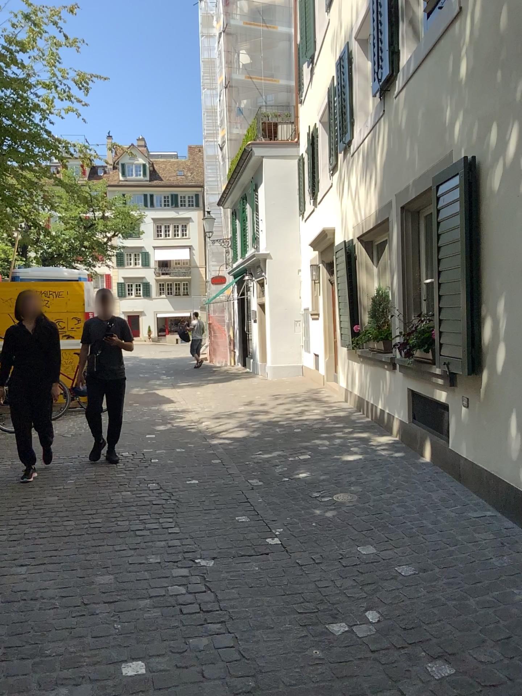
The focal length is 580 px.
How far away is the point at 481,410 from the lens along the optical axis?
4.19m

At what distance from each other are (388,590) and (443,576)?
32 cm

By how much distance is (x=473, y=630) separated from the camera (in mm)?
2488

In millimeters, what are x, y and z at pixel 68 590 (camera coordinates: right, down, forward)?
(-983, 1236, 2934)

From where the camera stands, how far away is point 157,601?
111 inches

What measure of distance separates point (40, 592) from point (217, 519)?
1.39 metres

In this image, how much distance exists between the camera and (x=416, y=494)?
4293 millimetres

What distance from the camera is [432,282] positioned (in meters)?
4.68

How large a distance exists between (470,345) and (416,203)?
4.82ft

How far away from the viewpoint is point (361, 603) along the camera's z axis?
2.77 meters

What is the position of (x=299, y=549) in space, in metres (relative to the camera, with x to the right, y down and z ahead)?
(0.22, 1.22, 3.47)

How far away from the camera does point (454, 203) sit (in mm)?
4219

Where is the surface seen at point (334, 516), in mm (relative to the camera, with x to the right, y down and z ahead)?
(498, 1175, 3992)

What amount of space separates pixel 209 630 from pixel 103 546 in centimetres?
124

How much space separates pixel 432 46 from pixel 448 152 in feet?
3.53

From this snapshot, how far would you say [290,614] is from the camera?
106 inches

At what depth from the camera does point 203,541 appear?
363cm
